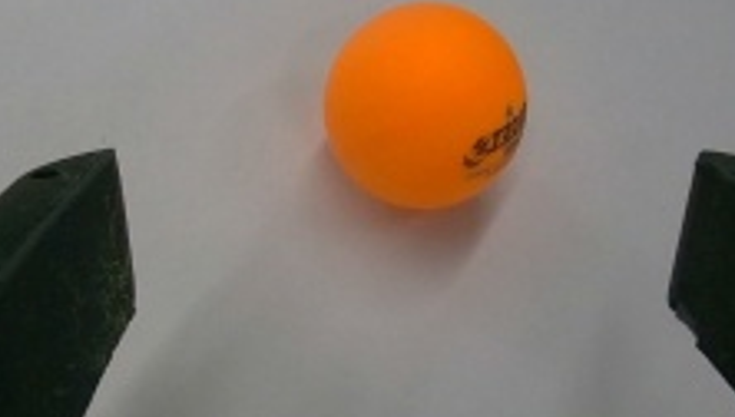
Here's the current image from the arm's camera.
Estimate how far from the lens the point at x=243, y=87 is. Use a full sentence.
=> The point at x=243, y=87 has a depth from the camera of 163 millimetres.
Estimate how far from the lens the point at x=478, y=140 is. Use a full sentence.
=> The point at x=478, y=140 has a depth from the camera of 129 millimetres.
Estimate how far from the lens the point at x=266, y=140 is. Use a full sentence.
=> The point at x=266, y=140 has a depth from the camera of 158 millimetres.
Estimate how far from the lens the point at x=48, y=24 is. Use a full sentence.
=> The point at x=48, y=24 has a depth from the camera of 160 millimetres.
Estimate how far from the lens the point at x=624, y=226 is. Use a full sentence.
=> The point at x=624, y=226 has a depth from the camera of 168 millimetres.
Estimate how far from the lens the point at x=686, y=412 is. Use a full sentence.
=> The point at x=686, y=412 has a depth from the camera of 148 millimetres.
